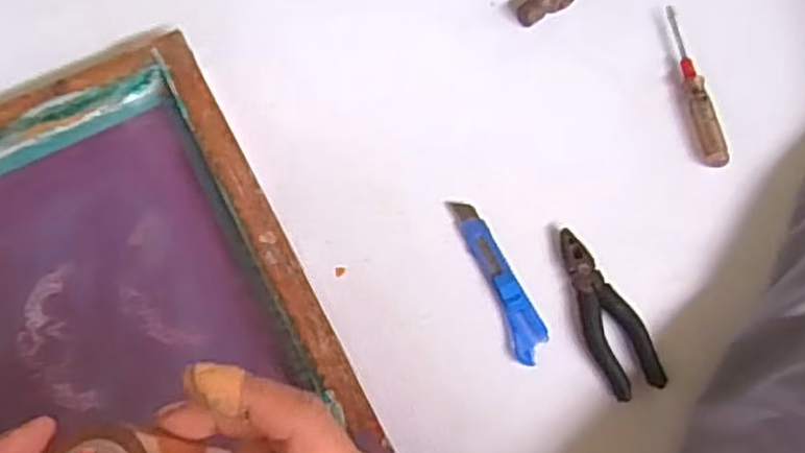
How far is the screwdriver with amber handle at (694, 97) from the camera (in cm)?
72.7
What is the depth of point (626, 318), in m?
0.639
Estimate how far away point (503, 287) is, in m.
0.660
